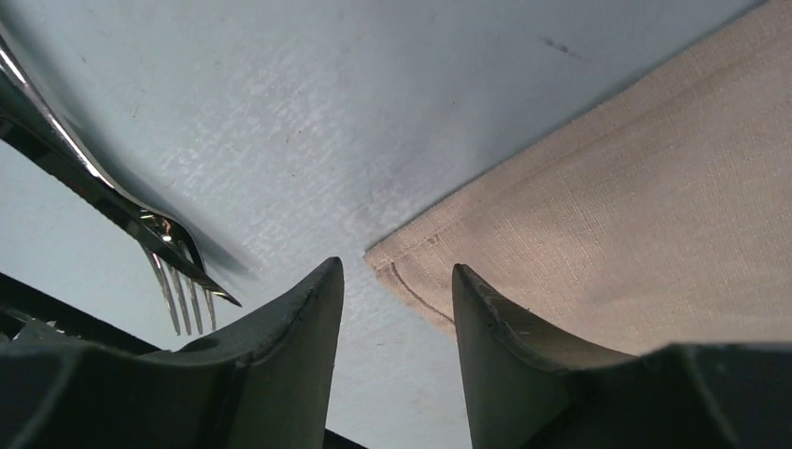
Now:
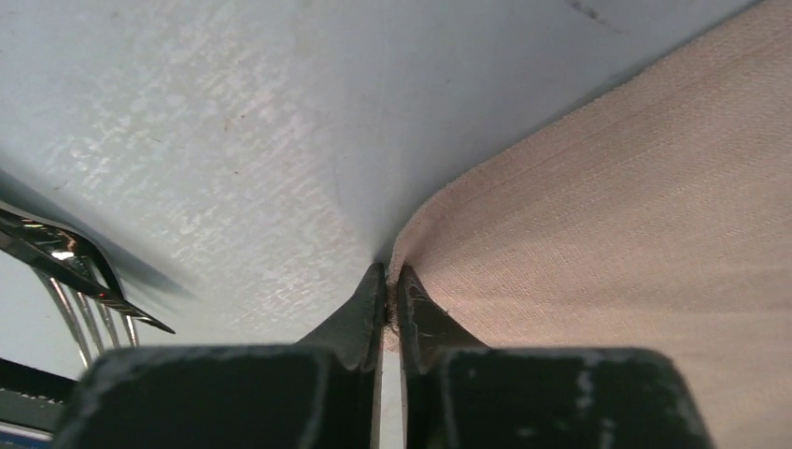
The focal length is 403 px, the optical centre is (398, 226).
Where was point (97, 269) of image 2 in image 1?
[188, 252]
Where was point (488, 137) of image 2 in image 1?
[490, 146]
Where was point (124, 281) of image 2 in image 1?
[206, 262]
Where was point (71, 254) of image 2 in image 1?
[169, 238]
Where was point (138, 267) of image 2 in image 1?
[217, 251]
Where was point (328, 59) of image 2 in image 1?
[362, 88]
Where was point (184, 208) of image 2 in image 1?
[254, 203]
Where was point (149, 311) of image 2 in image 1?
[225, 289]
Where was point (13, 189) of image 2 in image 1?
[138, 187]
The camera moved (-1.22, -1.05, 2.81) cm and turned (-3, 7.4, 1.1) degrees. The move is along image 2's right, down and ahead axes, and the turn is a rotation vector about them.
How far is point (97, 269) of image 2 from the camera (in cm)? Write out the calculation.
Match in image 1: (188, 252)
Lens distortion: small
Corrected for the turn = (188, 252) rotated by (3, -7.4, -1.1) degrees = (118, 237)
Parallax in y = 237 − 269 = -32 px
Pixels from centre = 237 − 226 = 11 px
Depth = (focal length × move down − pixels from centre × move ahead) / parallax = (403 × (-1.05) − 11 × 2.81) / (-32) = (-423.15 − 30.91) / (-32) = -454.06 / (-32) = 14.2 cm
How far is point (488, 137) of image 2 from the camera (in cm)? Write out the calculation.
Match in image 1: (490, 146)
Lens distortion: small
Corrected for the turn = (490, 146) rotated by (3, -7.4, -1.1) degrees = (436, 124)
Parallax in x = 436 − 488 = -52 px
Pixels from centre = 436 − 398 = 38 px
Depth = (focal length × move right − pixels from centre × move ahead) / parallax = (403 × (-1.22) − 38 × 2.81) / (-52) = (-491.66 − 106.78) / (-52) = -598.44 / (-52) = 11.5 cm
